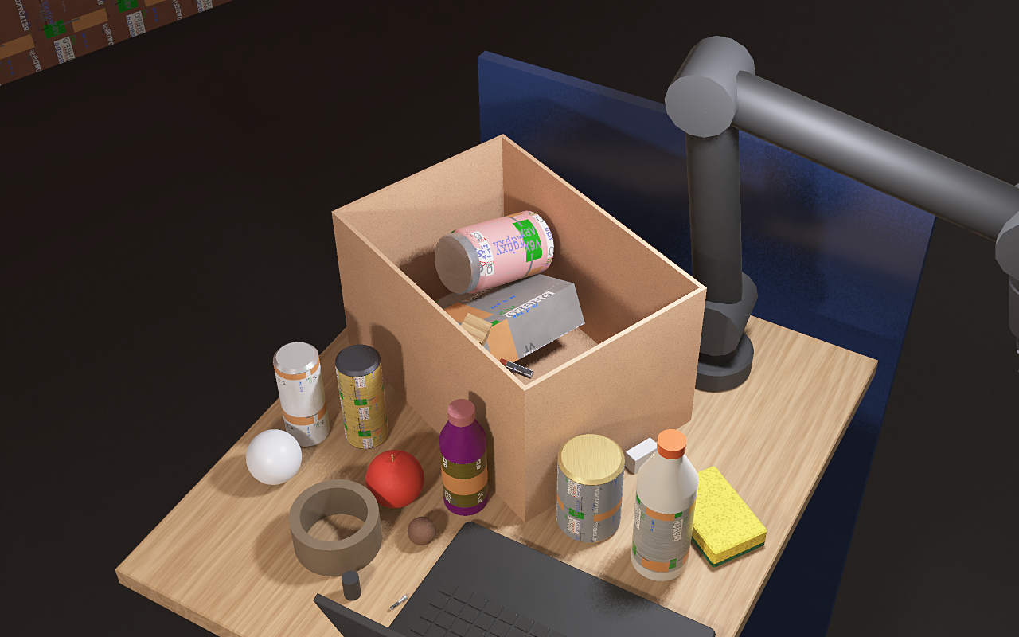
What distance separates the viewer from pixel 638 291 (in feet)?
5.282

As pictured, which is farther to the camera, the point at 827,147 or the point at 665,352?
the point at 665,352

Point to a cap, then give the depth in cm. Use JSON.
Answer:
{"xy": [351, 585], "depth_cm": 144.2}

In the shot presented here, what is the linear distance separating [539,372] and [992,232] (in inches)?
23.47

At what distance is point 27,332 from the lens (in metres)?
3.079

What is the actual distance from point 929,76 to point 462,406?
109.43 inches

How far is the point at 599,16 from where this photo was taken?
407.6 cm

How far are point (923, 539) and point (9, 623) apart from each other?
1.761 metres

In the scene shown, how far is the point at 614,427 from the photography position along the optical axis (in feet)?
5.063

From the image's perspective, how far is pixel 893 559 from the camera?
258.1 cm

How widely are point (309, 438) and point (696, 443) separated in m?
0.471

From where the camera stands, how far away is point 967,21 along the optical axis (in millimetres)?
4026

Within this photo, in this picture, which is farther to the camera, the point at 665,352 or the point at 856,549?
the point at 856,549

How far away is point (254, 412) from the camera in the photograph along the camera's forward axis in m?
2.885

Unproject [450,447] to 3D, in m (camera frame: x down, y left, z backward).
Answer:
(0.142, 0.066, -1.473)

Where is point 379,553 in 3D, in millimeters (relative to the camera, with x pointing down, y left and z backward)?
(266, 147, -1507)

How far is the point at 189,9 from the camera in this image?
409.3 centimetres

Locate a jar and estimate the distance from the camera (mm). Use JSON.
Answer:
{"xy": [493, 252], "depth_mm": 1630}

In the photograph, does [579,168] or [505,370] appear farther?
[579,168]
